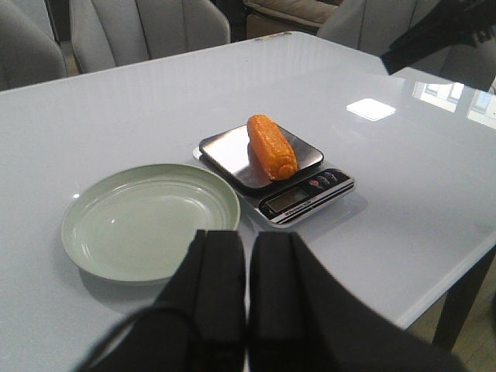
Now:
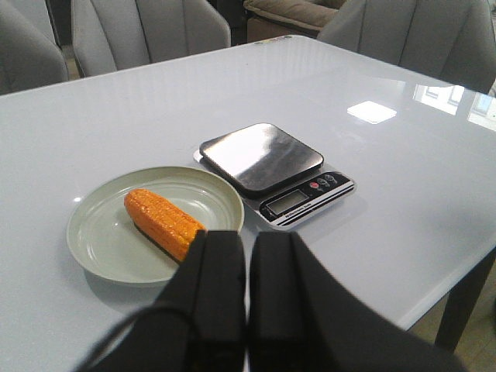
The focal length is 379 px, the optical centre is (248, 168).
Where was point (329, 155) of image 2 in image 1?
[329, 152]
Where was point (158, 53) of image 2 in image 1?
[157, 50]
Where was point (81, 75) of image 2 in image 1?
[80, 71]
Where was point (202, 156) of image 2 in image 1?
[202, 154]
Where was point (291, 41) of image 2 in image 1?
[290, 37]
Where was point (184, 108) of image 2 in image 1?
[182, 105]
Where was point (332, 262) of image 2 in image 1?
[331, 260]
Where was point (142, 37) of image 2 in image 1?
[141, 33]
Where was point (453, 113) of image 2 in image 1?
[453, 110]
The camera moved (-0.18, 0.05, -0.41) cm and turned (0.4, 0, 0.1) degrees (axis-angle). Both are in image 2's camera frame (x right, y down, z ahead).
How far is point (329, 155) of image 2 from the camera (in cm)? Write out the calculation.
Match in image 1: (329, 152)
Lens distortion: small
With the camera's turn undone = (329, 152) rotated by (-0.4, 0, -0.1) degrees = (329, 155)
Shift in x = 329 - 329 = 0 px, too small to triangulate
Depth by eye ~ 61.1 cm
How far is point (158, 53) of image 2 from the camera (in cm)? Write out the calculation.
Match in image 1: (157, 50)
Lens distortion: small
With the camera's turn undone = (157, 50) rotated by (-0.4, 0, -0.1) degrees = (157, 53)
Shift in x = 157 - 158 = -1 px, too small to triangulate
Depth by eye ~ 124.2 cm
